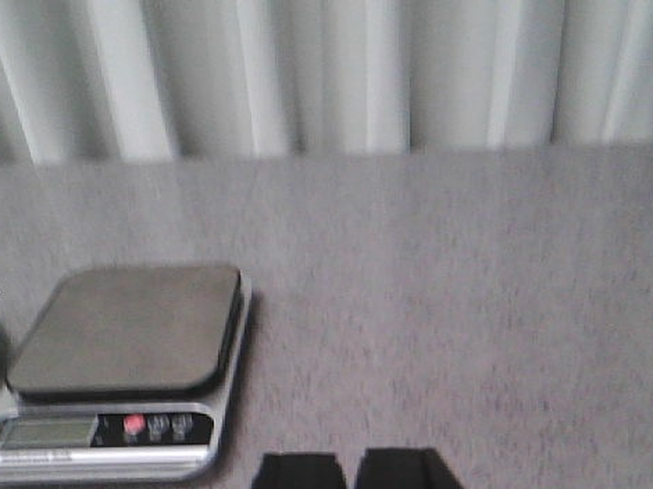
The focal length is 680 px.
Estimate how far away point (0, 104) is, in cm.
80.7
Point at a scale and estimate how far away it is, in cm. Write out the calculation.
Location: (114, 395)
Edges: (6, 376), (235, 372)
Size in the image = √((235 - 6)² + (376 - 372)²) = 229 px
True size ≈ 14.2 cm
Depth = focal length · true size / size in the image = 680 · 14.2 / 229 = 42.2 cm
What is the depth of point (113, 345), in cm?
45.4
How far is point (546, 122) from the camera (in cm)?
76.7
